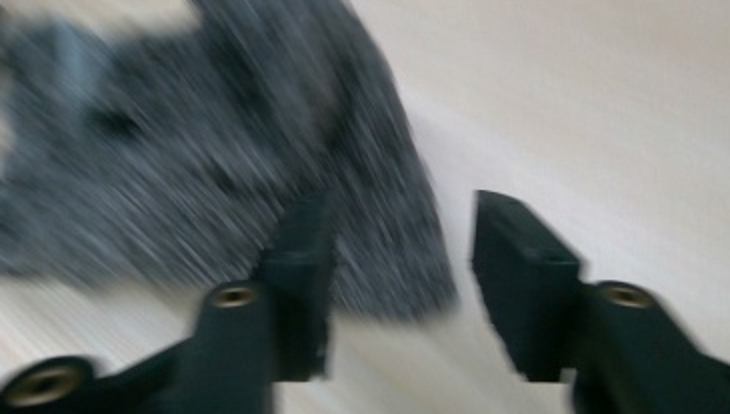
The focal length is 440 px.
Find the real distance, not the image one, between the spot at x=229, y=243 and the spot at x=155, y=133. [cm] 6.7
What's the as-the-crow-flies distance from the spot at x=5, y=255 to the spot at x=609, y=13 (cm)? 32.5
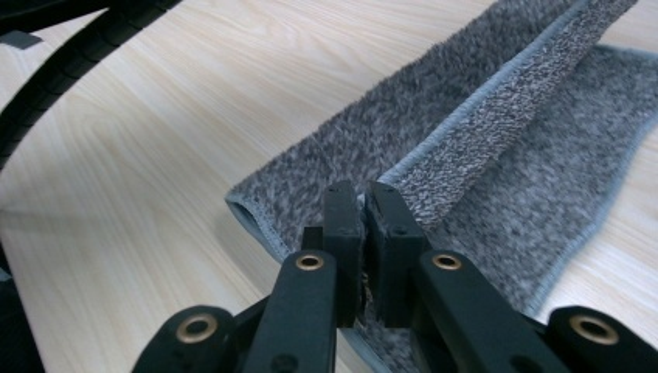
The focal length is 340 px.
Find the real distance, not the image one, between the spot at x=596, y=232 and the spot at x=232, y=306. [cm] 17.0
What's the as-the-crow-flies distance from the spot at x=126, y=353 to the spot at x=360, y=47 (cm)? 26.3
